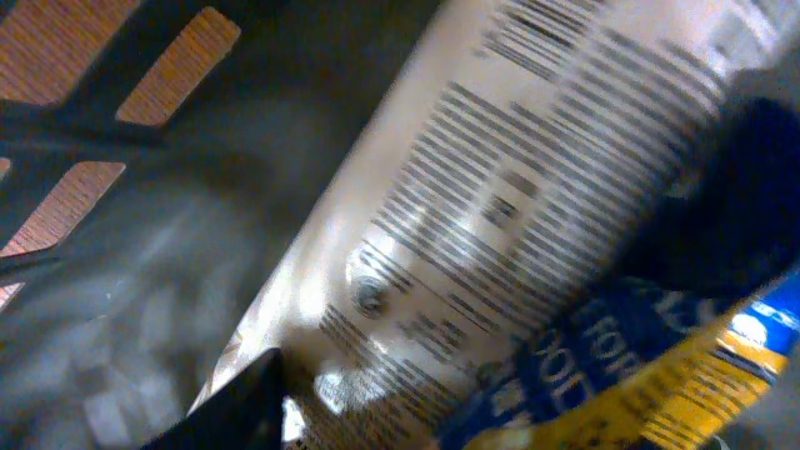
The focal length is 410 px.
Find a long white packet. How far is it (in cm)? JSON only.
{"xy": [545, 113], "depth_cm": 6.5}
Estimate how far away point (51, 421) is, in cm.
11.4
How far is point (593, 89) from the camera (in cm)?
6.3
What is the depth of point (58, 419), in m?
0.114
